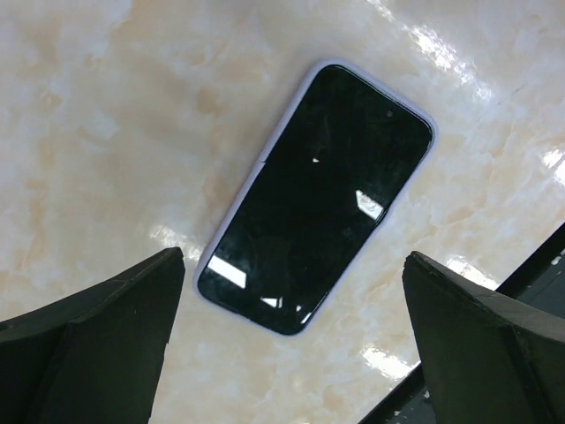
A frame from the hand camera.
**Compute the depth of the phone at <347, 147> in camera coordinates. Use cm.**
19.6 cm

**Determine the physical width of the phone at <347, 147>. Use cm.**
7.4 cm

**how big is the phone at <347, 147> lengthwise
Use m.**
0.147 m

